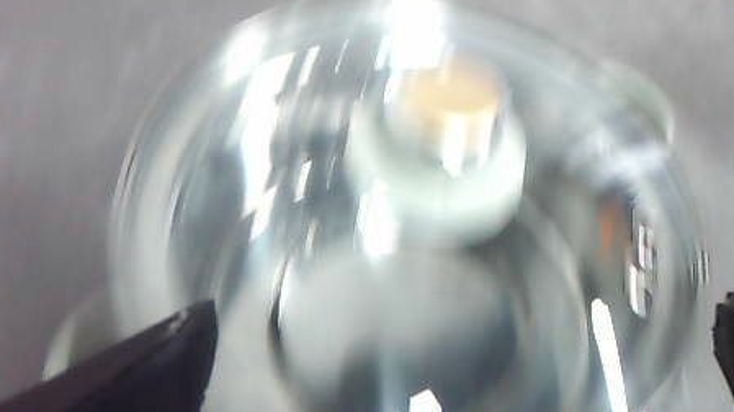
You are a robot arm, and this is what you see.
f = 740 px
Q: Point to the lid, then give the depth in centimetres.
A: column 407, row 252, 44.4 cm
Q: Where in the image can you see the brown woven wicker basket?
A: I can't see the brown woven wicker basket here.
